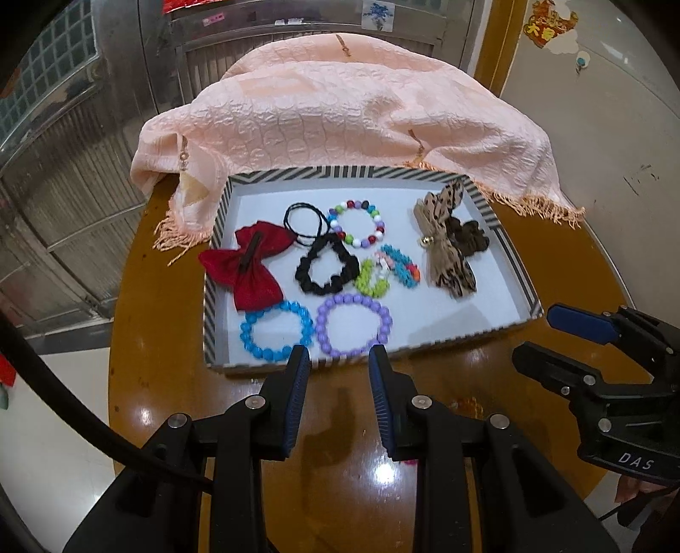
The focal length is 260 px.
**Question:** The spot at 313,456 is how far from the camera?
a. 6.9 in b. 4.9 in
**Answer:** a

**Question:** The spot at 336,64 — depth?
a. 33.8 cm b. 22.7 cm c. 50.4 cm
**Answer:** a

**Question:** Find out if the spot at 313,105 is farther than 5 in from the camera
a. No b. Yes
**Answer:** b

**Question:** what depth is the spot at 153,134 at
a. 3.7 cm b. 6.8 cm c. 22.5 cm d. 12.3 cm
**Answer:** c

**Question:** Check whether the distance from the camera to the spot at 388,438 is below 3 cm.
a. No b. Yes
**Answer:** a

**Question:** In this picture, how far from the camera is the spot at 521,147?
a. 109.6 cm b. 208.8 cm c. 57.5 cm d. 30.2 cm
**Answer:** d

